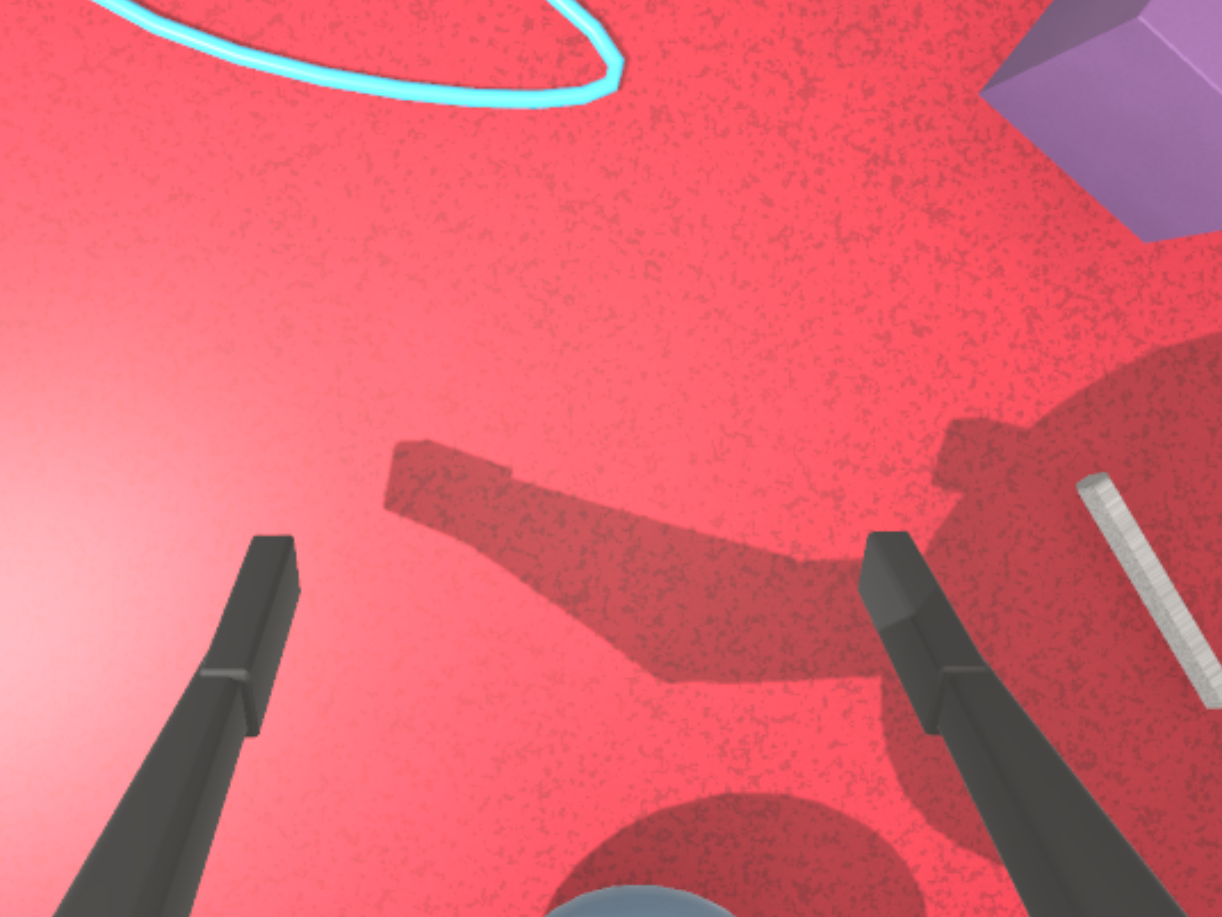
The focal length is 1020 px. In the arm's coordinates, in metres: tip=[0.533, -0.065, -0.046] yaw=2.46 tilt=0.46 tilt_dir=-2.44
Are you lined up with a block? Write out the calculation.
Block: at (1191, 69)
Going straight down, the gripper lands at: (548, 523)
Error right in the image ≈ 0.102 m
Error up in the image ≈ 0.081 m
Image right, in the arm's axes = (cos(yaw), sin(yaw)) = (cos(2.46), sin(2.46)) = (-0.777, 0.630)
Image up, in the arm's axes = (-sin(yaw), cos(yaw)) = (-0.630, -0.777)
Move = error right * image right + error up * image up = 0.102 * (-0.777, 0.630) + 0.081 * (-0.630, -0.777) = (-0.130, 0.001) m
Target = tip + move = (0.533, -0.065) + (-0.130, 0.001) = (0.403, -0.064) m
Length of the move = sqrt((-0.130)^2 + 0.001^2) = 0.130 m
Lined up (within 0.02 m)? 0.130 >= 0.02, so no
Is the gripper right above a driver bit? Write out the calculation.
Driver bit: at (1157, 589)
Going straight down, the gripper lands at: (548, 523)
Error right in the image ≈ 0.127 m
Error up in the image ≈ -0.015 m
Image right, in the arm's axes = (cos(yaw), sin(yaw)) = (cos(2.46), sin(2.46)) = (-0.777, 0.630)
Image up, in the arm's axes = (-sin(yaw), cos(yaw)) = (-0.630, -0.777)
Move = error right * image right + error up * image up = 0.127 * (-0.777, 0.630) + (-0.015) * (-0.630, -0.777) = (-0.089, 0.092) m
Target = tip + move = (0.533, -0.065) + (-0.089, 0.092) = (0.444, 0.027) m
Length of the move = sqrt((-0.089)^2 + 0.092^2) = 0.128 m
Lined up (within 0.02 m)? 0.128 >= 0.02, so no
